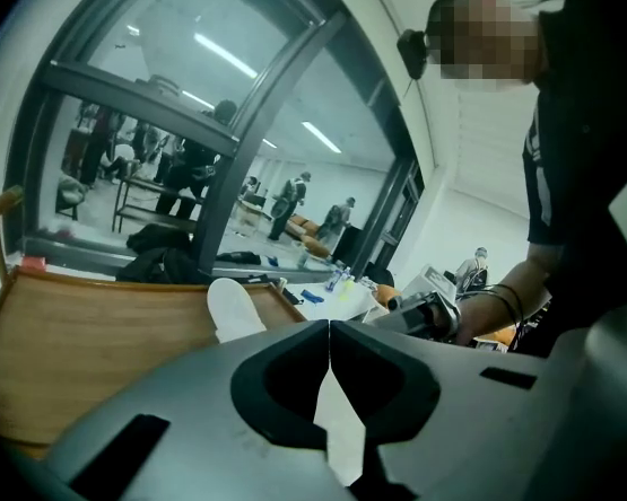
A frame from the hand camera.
<question>how far apart the point at (x=405, y=172) and the slipper at (x=236, y=307)</question>
<answer>My estimate is 7.0 feet.</answer>
<question>The point at (x=382, y=203) or the slipper at (x=236, y=307), which one's closer?</question>
<answer>The slipper at (x=236, y=307) is nearer.</answer>
<question>Report the depth value at the point at (x=476, y=213).</question>
<answer>Around 7.6 feet.</answer>
<question>Pick the nearer of the point at (x=296, y=286) and the point at (x=171, y=291).</question>
<answer>I'd say the point at (x=171, y=291).</answer>
<question>Could you tell me how far apart the point at (x=441, y=187) and the point at (x=382, y=203) really are?</question>
<answer>That's roughly 4.4 feet.</answer>
<question>Measure the straight-line distance from the point at (x=237, y=149) to the point at (x=171, y=291).</question>
<answer>Around 1.8 feet.</answer>
